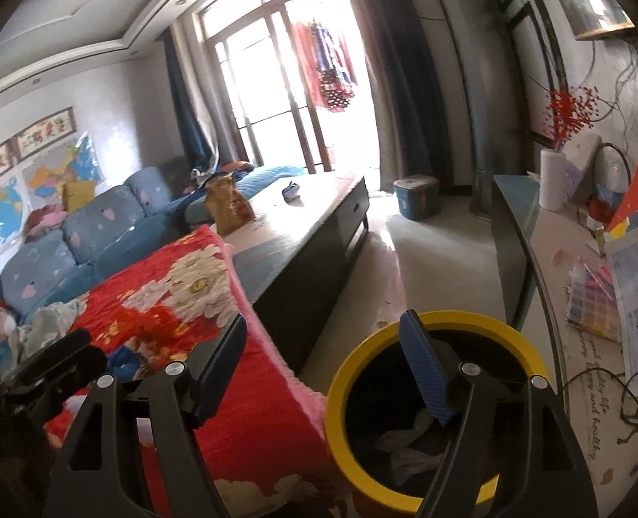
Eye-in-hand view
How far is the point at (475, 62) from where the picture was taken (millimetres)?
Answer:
roughly 963 millimetres
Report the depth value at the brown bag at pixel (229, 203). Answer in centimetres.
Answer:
roughly 109.8 centimetres
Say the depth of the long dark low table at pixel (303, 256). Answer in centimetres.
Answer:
roughly 86.4 centimetres
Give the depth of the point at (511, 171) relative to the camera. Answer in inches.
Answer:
roughly 49.7 inches
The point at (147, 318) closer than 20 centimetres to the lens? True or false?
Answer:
false
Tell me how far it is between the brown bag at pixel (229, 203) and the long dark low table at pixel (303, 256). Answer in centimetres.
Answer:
roughly 48.2 centimetres
